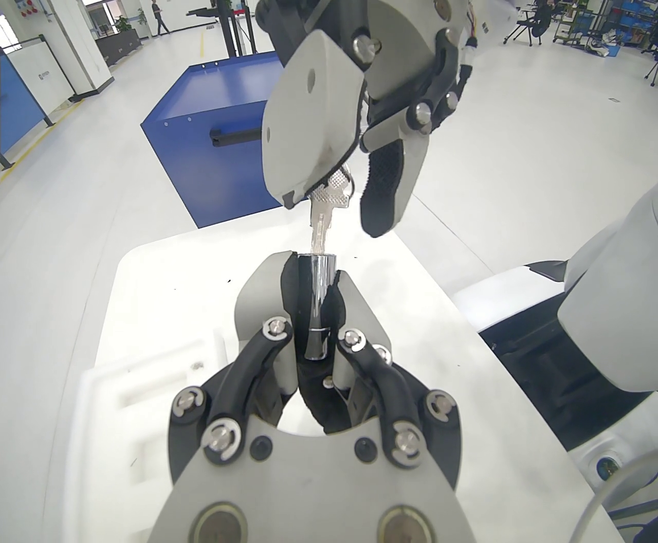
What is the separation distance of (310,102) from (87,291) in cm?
175.0

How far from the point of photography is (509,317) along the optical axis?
25.13 inches

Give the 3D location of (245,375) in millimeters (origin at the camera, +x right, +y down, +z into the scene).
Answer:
(-21, 30, 75)

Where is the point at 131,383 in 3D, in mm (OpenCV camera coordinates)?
(-257, 150, 335)

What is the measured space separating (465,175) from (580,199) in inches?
28.73

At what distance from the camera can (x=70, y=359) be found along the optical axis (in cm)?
105.1

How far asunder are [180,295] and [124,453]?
26.0cm

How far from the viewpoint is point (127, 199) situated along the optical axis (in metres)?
1.833

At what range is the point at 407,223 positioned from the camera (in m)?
1.460

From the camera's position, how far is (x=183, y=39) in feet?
16.919

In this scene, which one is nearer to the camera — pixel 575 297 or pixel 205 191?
pixel 575 297

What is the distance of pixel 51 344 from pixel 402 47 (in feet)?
5.615

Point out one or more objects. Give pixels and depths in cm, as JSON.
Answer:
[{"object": "chrome lock barrel", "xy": [316, 302], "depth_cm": 10.7}, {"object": "key", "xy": [325, 221], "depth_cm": 11.5}]

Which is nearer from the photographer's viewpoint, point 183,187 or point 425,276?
point 425,276

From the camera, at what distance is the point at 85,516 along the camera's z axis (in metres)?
0.231

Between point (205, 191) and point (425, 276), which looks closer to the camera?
point (425, 276)

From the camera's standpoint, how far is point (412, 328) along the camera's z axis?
38.5cm

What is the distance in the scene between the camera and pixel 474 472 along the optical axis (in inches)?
10.33
